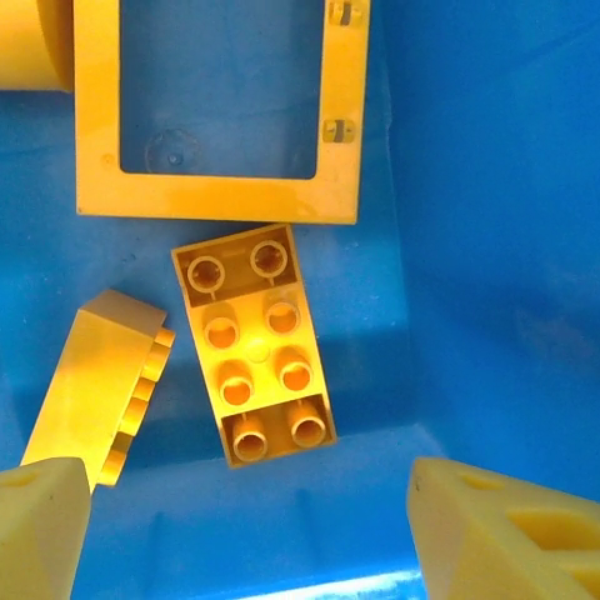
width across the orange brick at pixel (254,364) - 0.032 metres
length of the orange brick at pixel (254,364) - 0.061 metres
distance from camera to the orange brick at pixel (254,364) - 0.131 metres
